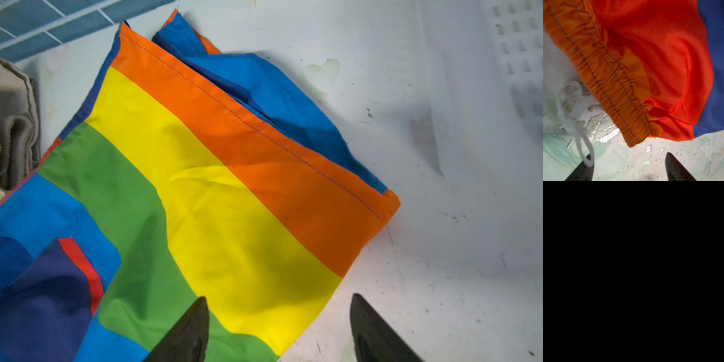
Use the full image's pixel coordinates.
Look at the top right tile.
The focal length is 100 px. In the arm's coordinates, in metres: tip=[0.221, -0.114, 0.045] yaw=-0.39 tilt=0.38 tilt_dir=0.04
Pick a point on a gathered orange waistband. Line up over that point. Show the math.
Gathered orange waistband: pixel (613, 88)
Spot straight below the gripper: (617, 131)
Offset right in the picture ≈ -0.006 m
Offset up in the picture ≈ 0.056 m
Picture right, in the arm's axes = (cos(yaw), sin(yaw)) = (cos(-0.39), sin(-0.39)) = (0.925, -0.380)
Picture up, in the arm's axes = (-sin(yaw), cos(yaw)) = (0.380, 0.925)
Move = offset right × picture right + offset up × picture up = -0.006 × (0.925, -0.380) + 0.056 × (0.380, 0.925) = (0.016, 0.054) m
Target = tip + move = (0.221, -0.114) + (0.016, 0.054) = (0.237, -0.060) m
Distance to move = √(0.016² + 0.054²) = 0.056 m
Lined up to begin with (within 0.02 m)? 0.056 ≥ 0.02, so no
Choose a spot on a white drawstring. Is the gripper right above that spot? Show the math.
White drawstring: pixel (575, 125)
Spot straight below the gripper: (617, 131)
Offset right in the picture ≈ -0.044 m
Offset up in the picture ≈ 0.019 m
Picture right, in the arm's axes = (cos(yaw), sin(yaw)) = (cos(-0.39), sin(-0.39)) = (0.925, -0.380)
Picture up, in the arm's axes = (-sin(yaw), cos(yaw)) = (0.380, 0.925)
Move = offset right × picture right + offset up × picture up = -0.044 × (0.925, -0.380) + 0.019 × (0.380, 0.925) = (-0.033, 0.034) m
Target = tip + move = (0.221, -0.114) + (-0.033, 0.034) = (0.188, -0.080) m
Distance to move = √((-0.033)² + 0.034²) = 0.047 m
Lined up (within 0.02 m)? 0.047 ≥ 0.02, so no
